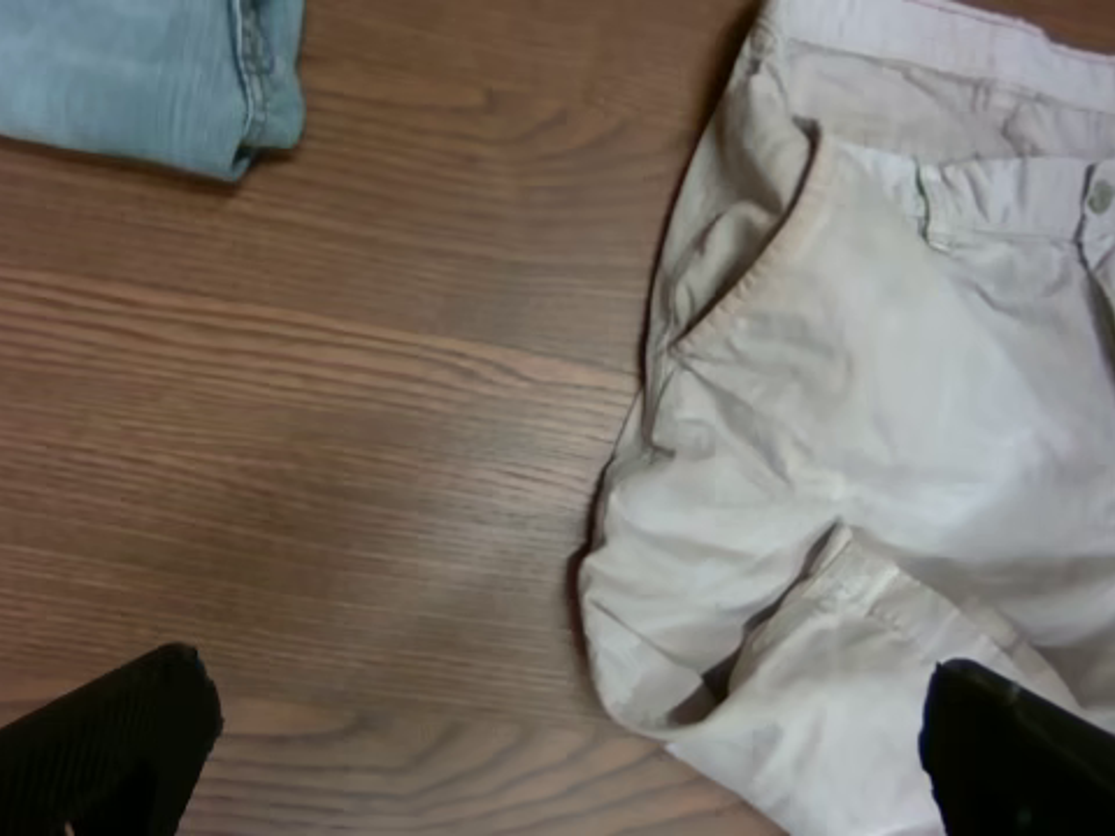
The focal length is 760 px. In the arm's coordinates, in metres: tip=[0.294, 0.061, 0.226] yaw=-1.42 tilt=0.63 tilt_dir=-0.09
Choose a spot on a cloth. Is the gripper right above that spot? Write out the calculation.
Cloth: at (152, 80)
Spot straight below the gripper: (474, 579)
Error right in the image ~ -0.130 m
Error up in the image ~ 0.190 m
Image right, in the arm's axes = (cos(yaw), sin(yaw)) = (cos(-1.42), sin(-1.42)) = (0.150, -0.989)
Image up, in the arm's axes = (-sin(yaw), cos(yaw)) = (0.989, 0.150)
Move = error right * image right + error up * image up = -0.130 * (0.150, -0.989) + 0.190 * (0.989, 0.150) = (0.168, 0.157) m
New position = tip + move = (0.294, 0.061) + (0.168, 0.157) = (0.462, 0.218) m
Distance to move = sqrt(0.168**2 + 0.157**2) = 0.230 m
Lined up (within 0.02 m)? 0.230 >= 0.02, so no
